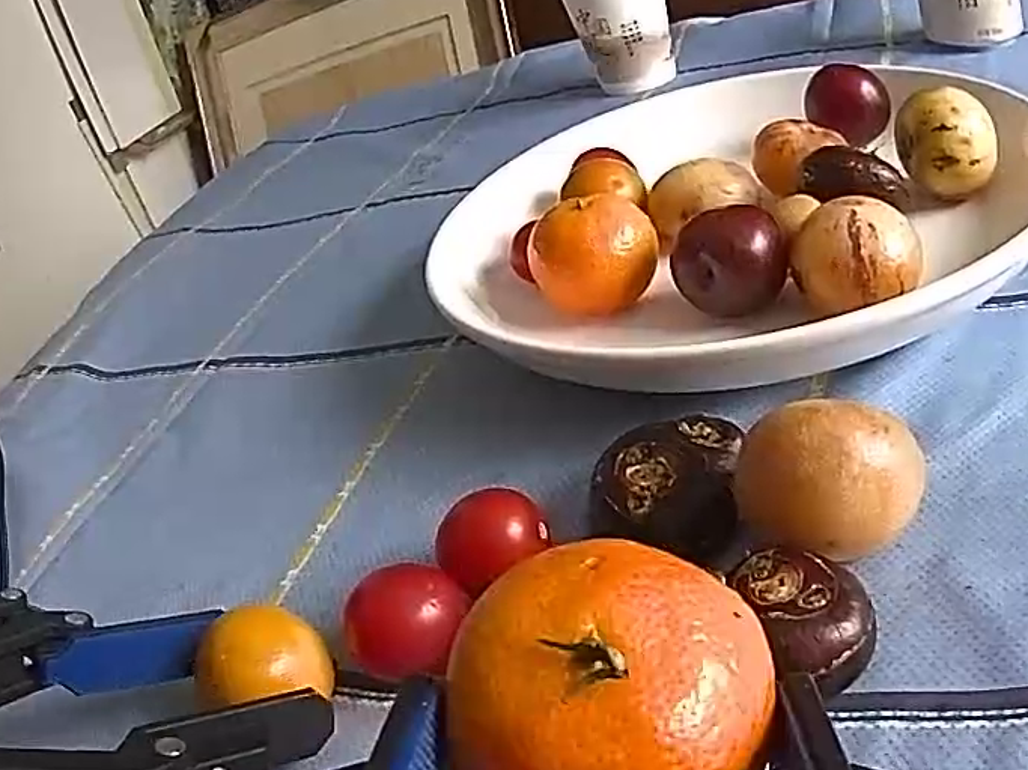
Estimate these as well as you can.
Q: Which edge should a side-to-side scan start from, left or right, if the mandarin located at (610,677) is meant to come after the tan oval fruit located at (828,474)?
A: right
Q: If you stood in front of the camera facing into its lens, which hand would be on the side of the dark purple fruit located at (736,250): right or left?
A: left
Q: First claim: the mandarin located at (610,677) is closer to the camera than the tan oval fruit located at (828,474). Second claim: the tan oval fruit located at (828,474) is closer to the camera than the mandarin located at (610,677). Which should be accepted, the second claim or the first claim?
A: the first claim
